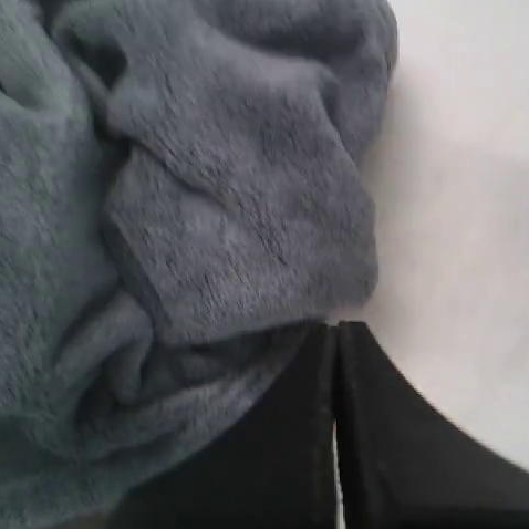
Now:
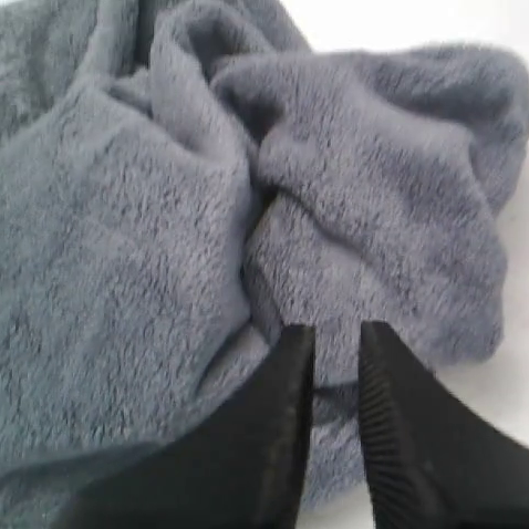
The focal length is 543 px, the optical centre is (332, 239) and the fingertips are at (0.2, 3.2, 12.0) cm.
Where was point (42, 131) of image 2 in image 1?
out of view
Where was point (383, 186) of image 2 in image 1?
[231, 130]
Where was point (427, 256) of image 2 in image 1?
[286, 201]
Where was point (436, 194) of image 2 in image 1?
[288, 135]
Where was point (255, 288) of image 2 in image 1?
[117, 249]
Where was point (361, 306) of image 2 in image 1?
[227, 258]
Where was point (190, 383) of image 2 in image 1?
[44, 352]
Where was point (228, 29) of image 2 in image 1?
out of view
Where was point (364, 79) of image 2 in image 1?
[205, 13]
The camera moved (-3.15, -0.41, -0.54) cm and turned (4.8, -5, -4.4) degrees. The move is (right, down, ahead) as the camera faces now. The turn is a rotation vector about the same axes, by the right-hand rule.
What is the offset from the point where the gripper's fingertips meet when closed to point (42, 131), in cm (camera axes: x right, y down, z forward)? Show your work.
Match in image 1: out of view, so can't triangulate
Depth ~ 20.1 cm
Right of the camera = (x - centre x) * depth / focal length = (42 - 332) * 20.1 / 543 = -10.7 cm
Down from the camera = (y - centre y) * depth / focal length = (131 - 239) * 20.1 / 543 = -4.0 cm
From the fingertips = (right, down, depth) - fingertips = (-10.7, -4.0, 20.1) - (0.2, 3.2, 12.0) = (-10.9, -7.2, 8.1) cm
Between the fingers? no
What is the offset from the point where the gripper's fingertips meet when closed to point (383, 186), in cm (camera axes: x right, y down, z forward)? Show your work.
Match in image 1: (231, 130)
Lens distortion: small
Corrected for the turn = (231, 130) rotated by (-4.8, 5, 4.4) degrees = (287, 172)
Shift in x = 287 - 383 = -96 px
Pixels from centre = 287 - 332 = -45 px
Depth = (focal length * move right - pixels from centre * move ahead) / shift = (543 * (-3.15) - (-45) * (-0.54)) / (-96) = (-1710.45 - 24.3) / (-96) = -1734.75 / (-96) = 18.1 cm
Right of the camera = (x - centre x) * depth / focal length = (383 - 332) * 18.1 / 543 = 1.7 cm
Down from the camera = (y - centre y) * depth / focal length = (186 - 239) * 18.1 / 543 = -1.8 cm
From the fingertips = (right, down, depth) - fingertips = (1.7, -1.8, 18.1) - (0.2, 3.2, 12.0) = (1.5, -5.0, 6.1) cm
Between the fingers? no
